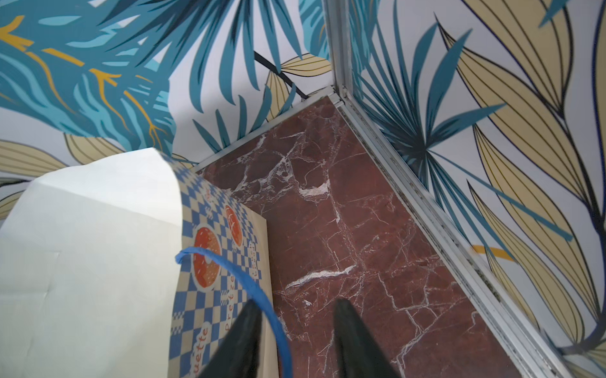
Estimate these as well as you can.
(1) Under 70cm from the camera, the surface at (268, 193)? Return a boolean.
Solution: True
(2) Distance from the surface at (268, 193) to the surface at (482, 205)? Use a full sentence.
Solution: From the surface at (482, 205) to the surface at (268, 193) it is 36.2cm.
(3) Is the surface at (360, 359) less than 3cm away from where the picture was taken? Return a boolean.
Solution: False
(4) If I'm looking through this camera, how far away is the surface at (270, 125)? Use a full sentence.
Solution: Relative to the camera, the surface at (270, 125) sits at a depth of 55.7cm.
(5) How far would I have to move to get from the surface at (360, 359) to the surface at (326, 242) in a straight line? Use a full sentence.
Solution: The direct distance between the surface at (360, 359) and the surface at (326, 242) works out to 34.6cm.
